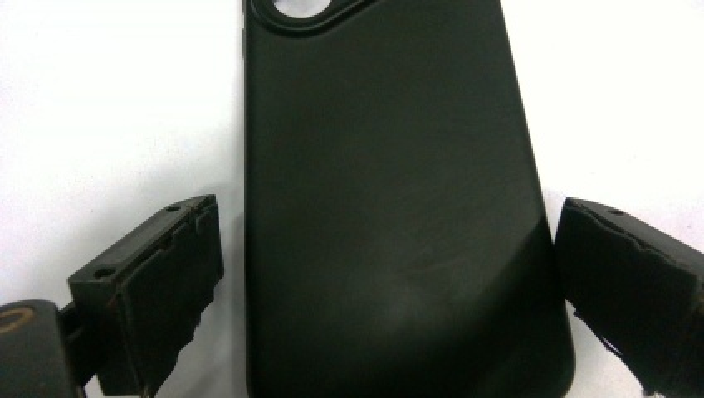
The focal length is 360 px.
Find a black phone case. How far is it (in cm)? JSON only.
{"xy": [407, 304], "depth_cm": 8.2}
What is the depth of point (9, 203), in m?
0.10
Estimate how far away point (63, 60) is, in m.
0.11
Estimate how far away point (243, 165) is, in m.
0.10
